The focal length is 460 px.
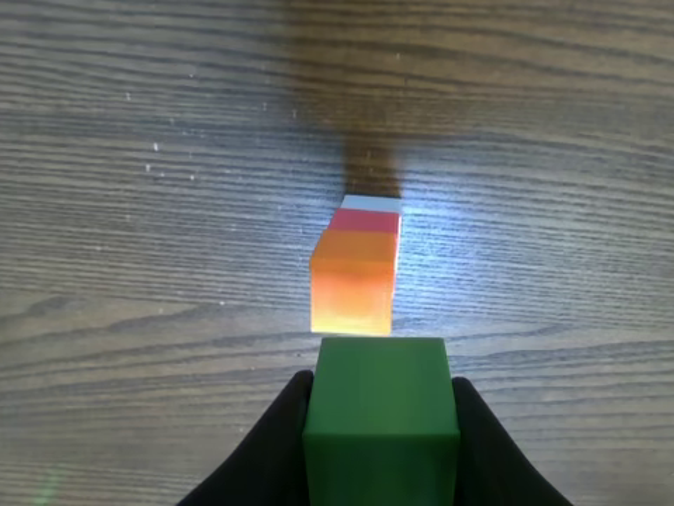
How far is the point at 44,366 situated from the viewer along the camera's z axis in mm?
267

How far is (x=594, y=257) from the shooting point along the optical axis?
0.675ft

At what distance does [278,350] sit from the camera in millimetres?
246

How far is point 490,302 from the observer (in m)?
0.220

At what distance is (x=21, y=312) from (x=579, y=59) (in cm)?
29.4

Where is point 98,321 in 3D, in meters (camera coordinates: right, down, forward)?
(-0.123, 0.036, 0.252)

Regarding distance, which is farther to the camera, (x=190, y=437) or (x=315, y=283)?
(x=190, y=437)

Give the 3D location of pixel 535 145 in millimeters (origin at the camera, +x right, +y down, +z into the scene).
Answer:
(86, -46, 191)

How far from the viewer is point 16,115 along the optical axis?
0.215m

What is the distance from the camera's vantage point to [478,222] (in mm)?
207

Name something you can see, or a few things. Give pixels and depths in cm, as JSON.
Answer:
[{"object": "table", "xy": [663, 169], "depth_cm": 18.7}, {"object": "orange cube", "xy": [355, 287], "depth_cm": 14.2}, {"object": "green cube", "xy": [382, 409], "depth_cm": 7.9}]

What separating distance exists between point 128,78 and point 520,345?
0.719 ft

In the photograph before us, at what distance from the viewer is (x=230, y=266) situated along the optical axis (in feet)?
0.756

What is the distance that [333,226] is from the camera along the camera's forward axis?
0.541 ft

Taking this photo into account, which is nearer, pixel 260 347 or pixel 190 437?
pixel 260 347

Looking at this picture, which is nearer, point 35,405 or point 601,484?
point 601,484

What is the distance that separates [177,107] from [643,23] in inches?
7.59

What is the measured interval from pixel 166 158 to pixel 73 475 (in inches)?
8.56
